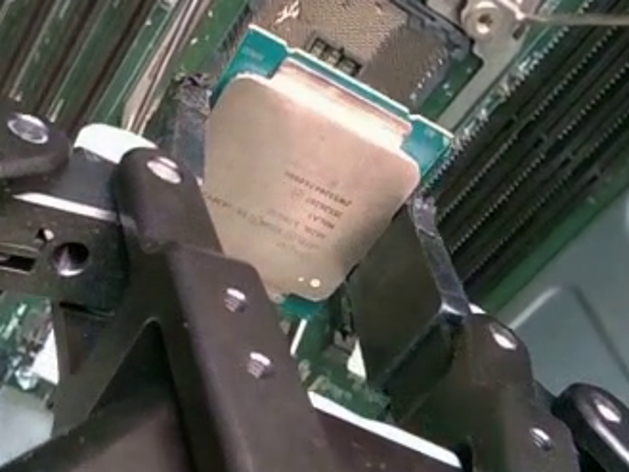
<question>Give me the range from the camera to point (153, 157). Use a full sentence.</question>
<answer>In camera coordinates, point (153, 157) has a depth of 110 mm.</answer>
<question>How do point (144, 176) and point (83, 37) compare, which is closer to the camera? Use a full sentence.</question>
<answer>The nearer to the camera, of point (144, 176) and point (83, 37), is point (144, 176).</answer>
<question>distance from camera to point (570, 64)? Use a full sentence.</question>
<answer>From the lens, point (570, 64) is about 195 mm away.</answer>
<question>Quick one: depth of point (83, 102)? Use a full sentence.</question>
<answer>The camera is separated from point (83, 102) by 187 mm.</answer>
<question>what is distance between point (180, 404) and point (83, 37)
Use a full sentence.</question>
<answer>Point (180, 404) and point (83, 37) sit about 130 mm from each other.</answer>
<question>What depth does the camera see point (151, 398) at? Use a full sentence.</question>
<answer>The distance from the camera to point (151, 398) is 76 mm.</answer>
